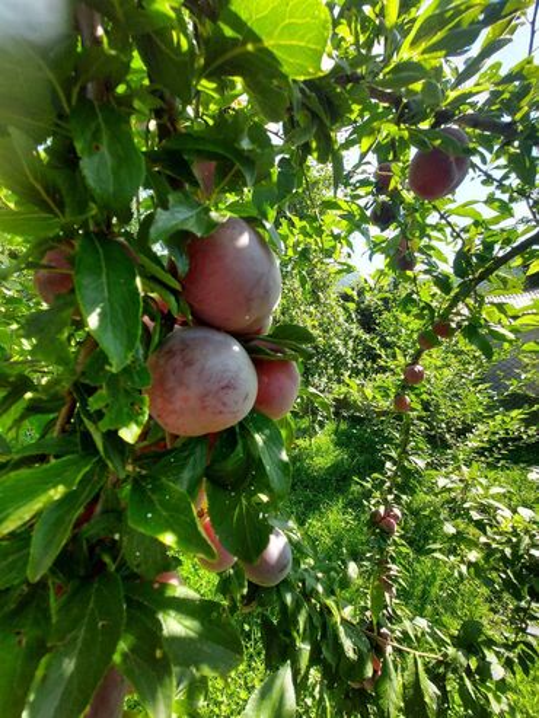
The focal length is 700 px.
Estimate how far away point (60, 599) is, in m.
0.323
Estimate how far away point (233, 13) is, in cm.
31.2
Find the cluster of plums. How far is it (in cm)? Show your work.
Pixel: (213, 353)
Endpoints: (190, 239), (271, 583)
Size in the image = √((271 - 190)² + (583 - 239)²) = 353 px
True size ≈ 18.2 cm
Depth = focal length × true size / size in the image = 700 × 18.2 / 353 = 36.1 cm
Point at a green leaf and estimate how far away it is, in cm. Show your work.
Pixel: (108, 297)
Endpoints: (95, 236), (124, 366)
Size in the image = √((124 - 95)² + (366 - 236)²) = 133 px
True size ≈ 5.5 cm
Depth = focal length × true size / size in the image = 700 × 5.5 / 133 = 28.9 cm
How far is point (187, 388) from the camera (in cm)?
34.6
